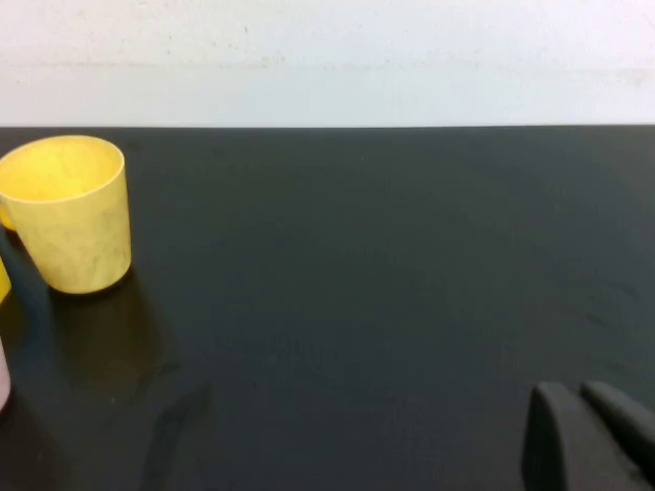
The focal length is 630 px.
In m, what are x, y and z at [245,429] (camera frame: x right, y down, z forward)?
(-0.047, 0.107, 0.363)

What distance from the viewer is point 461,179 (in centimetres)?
56.6

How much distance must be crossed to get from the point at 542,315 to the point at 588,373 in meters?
0.052

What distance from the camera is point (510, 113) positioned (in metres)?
0.668

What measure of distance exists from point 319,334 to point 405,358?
59mm

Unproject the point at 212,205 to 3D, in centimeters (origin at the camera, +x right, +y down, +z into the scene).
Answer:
(-9.6, -3.4, 52.0)

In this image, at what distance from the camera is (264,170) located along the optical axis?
0.561 metres

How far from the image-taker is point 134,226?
0.495m

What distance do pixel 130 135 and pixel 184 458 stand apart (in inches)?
13.72

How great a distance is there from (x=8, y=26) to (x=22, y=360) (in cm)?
37.8

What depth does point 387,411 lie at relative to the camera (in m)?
0.377

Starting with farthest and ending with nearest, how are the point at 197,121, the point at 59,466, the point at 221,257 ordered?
the point at 197,121
the point at 221,257
the point at 59,466

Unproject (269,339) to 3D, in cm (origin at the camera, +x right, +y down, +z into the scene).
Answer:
(-3.9, 6.3, 41.4)

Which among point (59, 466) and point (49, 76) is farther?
point (49, 76)

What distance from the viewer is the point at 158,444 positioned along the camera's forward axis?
35.3 centimetres

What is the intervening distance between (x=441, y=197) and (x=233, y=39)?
0.262 meters

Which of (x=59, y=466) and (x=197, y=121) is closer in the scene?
(x=59, y=466)

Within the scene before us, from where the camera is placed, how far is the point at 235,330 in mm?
419

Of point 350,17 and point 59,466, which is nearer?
point 59,466

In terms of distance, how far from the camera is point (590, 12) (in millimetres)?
621

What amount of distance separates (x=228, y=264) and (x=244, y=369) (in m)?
0.098

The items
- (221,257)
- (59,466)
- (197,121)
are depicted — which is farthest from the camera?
(197,121)

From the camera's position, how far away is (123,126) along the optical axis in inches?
25.54
